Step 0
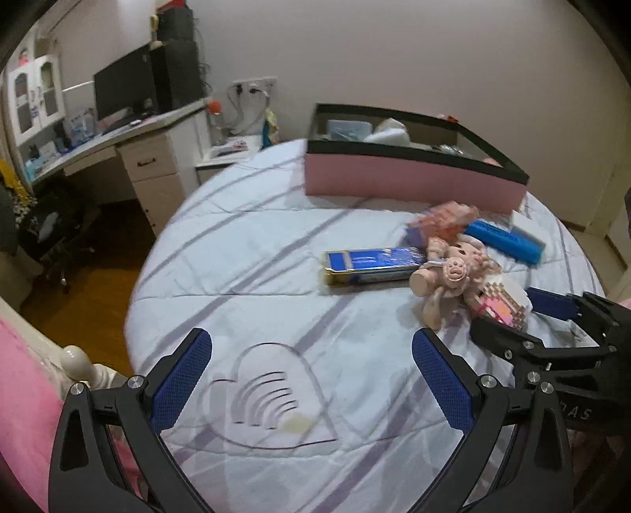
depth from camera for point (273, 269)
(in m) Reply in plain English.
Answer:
It's roughly 0.168 m from the lens.
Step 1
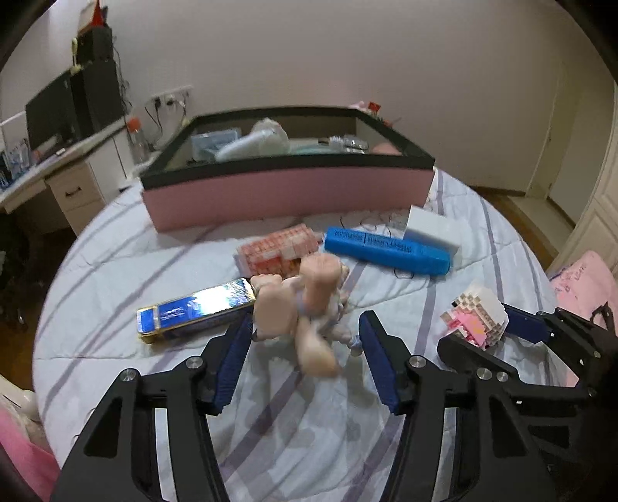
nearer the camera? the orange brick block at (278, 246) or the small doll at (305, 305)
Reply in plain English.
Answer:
The small doll is closest.
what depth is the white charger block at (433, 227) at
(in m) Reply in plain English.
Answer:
It's about 0.175 m away.
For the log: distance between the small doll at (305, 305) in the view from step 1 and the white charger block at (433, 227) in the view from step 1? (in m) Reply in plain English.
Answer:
The distance is about 0.134 m.
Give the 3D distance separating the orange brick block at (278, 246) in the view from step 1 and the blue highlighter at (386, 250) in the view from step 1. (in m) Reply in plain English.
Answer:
That's roughly 0.083 m.
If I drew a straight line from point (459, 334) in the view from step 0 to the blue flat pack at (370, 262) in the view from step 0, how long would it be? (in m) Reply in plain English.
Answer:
Roughly 0.076 m.
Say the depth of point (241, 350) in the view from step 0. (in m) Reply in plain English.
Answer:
About 0.124 m from the camera.
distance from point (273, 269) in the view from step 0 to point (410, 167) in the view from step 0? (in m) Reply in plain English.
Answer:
That's roughly 0.163 m.
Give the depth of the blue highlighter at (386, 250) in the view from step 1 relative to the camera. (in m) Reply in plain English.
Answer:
The blue highlighter at (386, 250) in the view from step 1 sits about 0.167 m away.
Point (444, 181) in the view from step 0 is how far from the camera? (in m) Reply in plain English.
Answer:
0.216 m, roughly.
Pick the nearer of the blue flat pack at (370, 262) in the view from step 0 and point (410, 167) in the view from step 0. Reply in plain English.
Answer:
Pretty sure it's the blue flat pack at (370, 262) in the view from step 0.
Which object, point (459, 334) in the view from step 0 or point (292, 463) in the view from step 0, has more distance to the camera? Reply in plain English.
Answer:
Point (459, 334) in the view from step 0 is further away.
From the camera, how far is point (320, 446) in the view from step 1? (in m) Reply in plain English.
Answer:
0.085 m, roughly.
